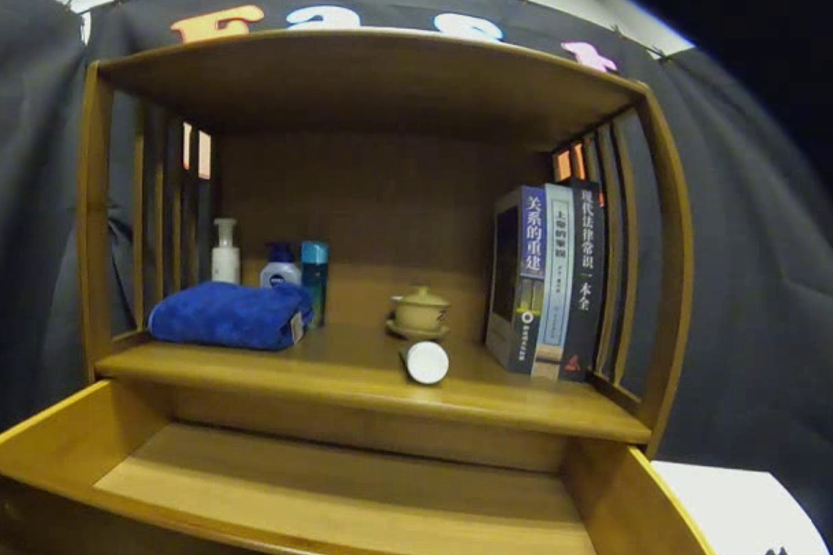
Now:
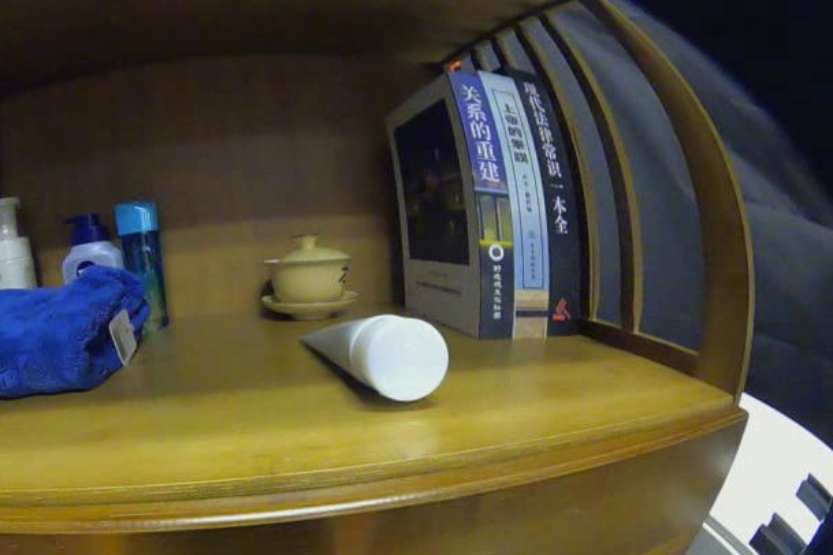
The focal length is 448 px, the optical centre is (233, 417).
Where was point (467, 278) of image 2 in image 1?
[509, 331]
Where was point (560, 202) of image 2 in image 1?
[586, 287]
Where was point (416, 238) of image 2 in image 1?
[497, 298]
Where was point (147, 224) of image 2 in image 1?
[320, 258]
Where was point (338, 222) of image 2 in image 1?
[452, 277]
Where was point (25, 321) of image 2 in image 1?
[247, 308]
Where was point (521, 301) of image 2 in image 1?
[541, 351]
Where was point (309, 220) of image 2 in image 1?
[433, 272]
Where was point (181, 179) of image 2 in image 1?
[348, 226]
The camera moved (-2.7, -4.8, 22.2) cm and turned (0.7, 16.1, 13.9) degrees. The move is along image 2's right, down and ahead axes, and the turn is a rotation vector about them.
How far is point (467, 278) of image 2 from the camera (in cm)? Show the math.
Match in image 1: (509, 331)
Lens distortion: too large to triangulate
Depth by eye ≈ 29.0 cm
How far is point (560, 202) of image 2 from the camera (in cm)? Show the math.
Match in image 1: (586, 287)
Lens distortion: too large to triangulate
Depth by eye ≈ 24.2 cm
